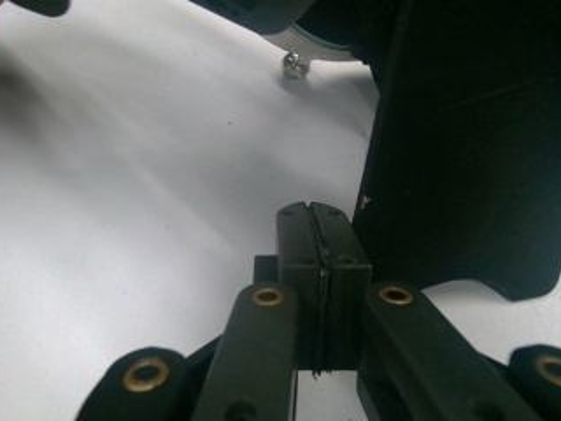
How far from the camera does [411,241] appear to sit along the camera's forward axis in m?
0.092

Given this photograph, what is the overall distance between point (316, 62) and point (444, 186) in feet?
0.328

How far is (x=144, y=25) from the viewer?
18.6 centimetres

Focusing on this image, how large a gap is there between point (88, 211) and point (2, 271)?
0.102 ft

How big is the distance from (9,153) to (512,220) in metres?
0.175

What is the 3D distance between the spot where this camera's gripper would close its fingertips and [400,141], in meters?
0.036

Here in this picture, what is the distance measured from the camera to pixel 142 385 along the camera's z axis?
0.165 feet

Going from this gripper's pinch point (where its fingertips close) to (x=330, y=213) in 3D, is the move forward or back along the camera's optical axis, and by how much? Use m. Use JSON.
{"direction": "back", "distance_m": 0.022}

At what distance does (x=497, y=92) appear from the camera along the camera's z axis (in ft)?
0.324

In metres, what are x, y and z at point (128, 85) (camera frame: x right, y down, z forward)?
(-0.066, -0.054, 0.164)

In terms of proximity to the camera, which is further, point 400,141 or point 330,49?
point 330,49

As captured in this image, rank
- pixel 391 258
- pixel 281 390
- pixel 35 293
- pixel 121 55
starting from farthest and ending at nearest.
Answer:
pixel 121 55 > pixel 35 293 > pixel 391 258 > pixel 281 390

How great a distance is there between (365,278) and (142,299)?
74mm

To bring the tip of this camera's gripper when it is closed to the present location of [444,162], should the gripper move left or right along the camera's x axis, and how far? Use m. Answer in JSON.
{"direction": "right", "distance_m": 0.037}

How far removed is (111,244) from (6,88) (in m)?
0.096

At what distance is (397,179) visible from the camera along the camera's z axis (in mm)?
91

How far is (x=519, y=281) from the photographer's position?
0.117 m

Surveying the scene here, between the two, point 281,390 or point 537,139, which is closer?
point 281,390

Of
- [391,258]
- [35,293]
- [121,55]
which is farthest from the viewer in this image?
[121,55]

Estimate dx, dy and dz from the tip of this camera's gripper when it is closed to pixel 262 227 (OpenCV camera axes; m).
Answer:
(-0.014, -0.001, 0.017)

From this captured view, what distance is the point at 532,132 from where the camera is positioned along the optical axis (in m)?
0.103

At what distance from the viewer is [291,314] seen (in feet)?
0.201

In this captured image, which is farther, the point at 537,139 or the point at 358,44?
the point at 358,44

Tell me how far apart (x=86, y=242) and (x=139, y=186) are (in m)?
0.026

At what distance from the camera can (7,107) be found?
0.155m

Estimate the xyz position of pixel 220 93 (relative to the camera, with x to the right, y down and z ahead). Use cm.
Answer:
(-2.6, -5.0, 16.2)

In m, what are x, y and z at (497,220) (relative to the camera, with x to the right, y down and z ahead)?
(0.063, 0.003, 0.111)
